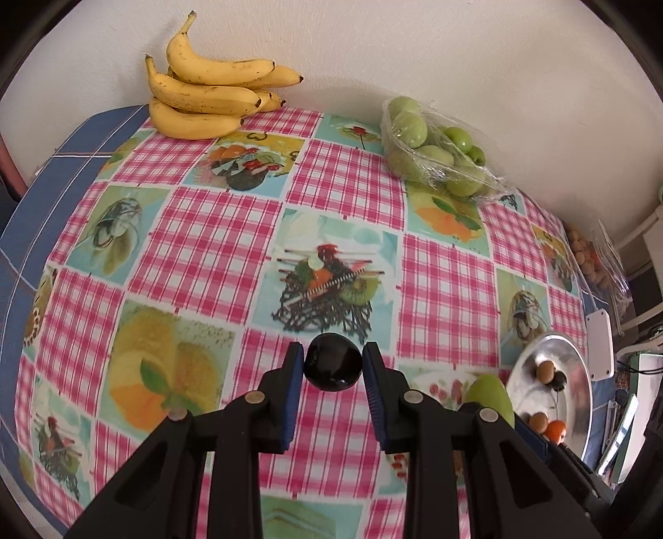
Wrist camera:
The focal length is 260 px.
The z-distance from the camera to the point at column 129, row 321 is 6.7 inches.
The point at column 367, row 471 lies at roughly 6.3 inches from the camera.
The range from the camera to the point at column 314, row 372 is 4.5 inches.
